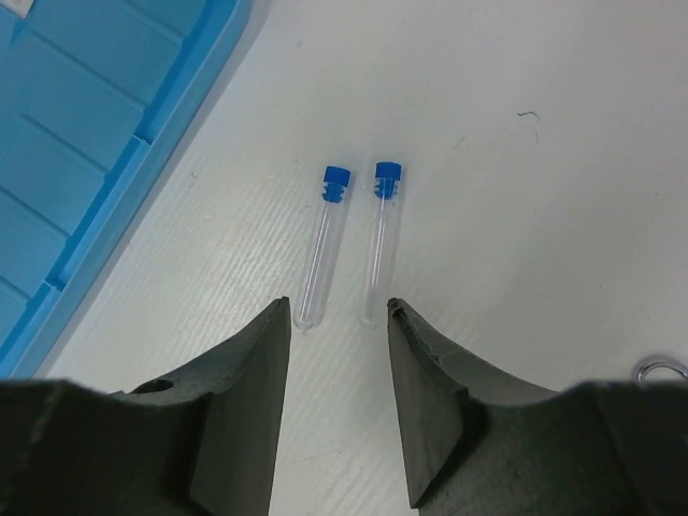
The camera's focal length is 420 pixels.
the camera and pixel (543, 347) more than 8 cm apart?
yep

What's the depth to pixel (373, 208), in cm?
around 21.7 cm

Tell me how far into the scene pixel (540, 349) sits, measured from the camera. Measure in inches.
around 8.2 in

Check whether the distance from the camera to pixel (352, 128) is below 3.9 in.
nope

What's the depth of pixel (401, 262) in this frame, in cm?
around 21.6 cm

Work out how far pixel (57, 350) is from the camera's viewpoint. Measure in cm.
around 23.6 cm

